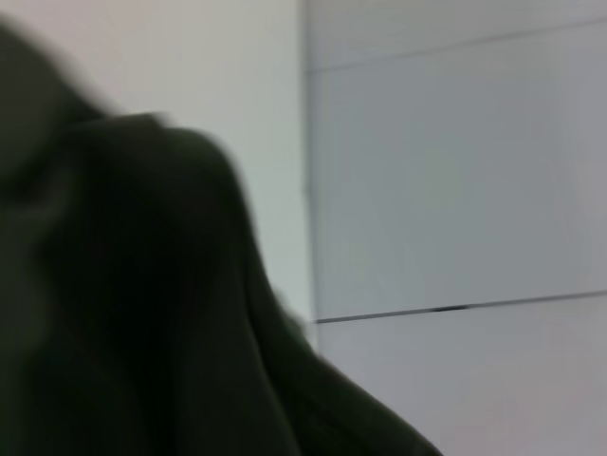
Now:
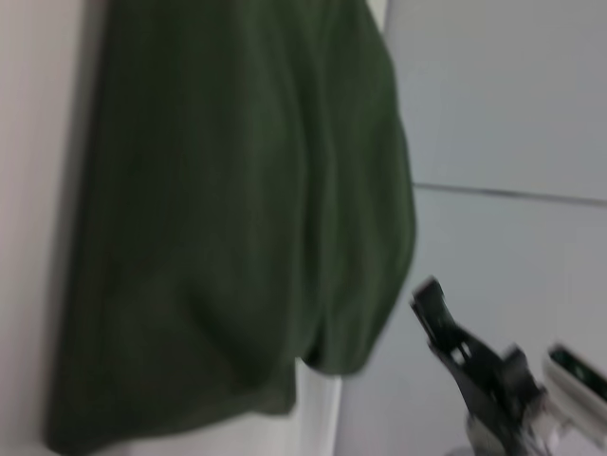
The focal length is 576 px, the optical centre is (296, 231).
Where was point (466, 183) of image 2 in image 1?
[425, 299]
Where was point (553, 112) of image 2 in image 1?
[492, 213]
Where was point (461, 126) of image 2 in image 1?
[407, 242]
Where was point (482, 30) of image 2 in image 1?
[406, 148]
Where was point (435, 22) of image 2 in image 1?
[360, 147]
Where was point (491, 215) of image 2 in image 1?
[458, 327]
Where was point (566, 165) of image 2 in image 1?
[519, 263]
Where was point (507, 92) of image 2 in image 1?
[444, 201]
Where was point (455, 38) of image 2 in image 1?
[382, 159]
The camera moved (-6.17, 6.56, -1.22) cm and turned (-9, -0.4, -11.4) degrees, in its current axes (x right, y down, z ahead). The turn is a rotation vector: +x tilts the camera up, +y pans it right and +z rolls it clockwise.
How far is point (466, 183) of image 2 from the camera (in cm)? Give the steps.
Match in image 1: (425, 299)
Lens distortion: small
Corrected for the turn = (425, 299) rotated by (9, 0.4, 11.4) degrees = (421, 233)
Shift in y = 233 - 183 = 50 px
Pixels from centre = 233 - 231 = 2 px
Depth = (focal length * move down - pixels from centre * move ahead) / shift = (576 * 6.56 - 2 * (-1.22)) / 50 = (3778.56 - (-2.44)) / 50 = 3781 / 50 = 75.6 cm
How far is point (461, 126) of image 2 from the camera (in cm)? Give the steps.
Match in image 1: (407, 242)
Lens distortion: small
Corrected for the turn = (407, 242) rotated by (9, 0.4, 11.4) degrees = (417, 174)
Shift in y = 174 - 126 = 48 px
Pixels from centre = 174 - 231 = -57 px
Depth = (focal length * move down - pixels from centre * move ahead) / shift = (576 * 6.56 - (-57) * (-1.22)) / 48 = (3778.56 - 69.54) / 48 = 3709.02 / 48 = 77.3 cm
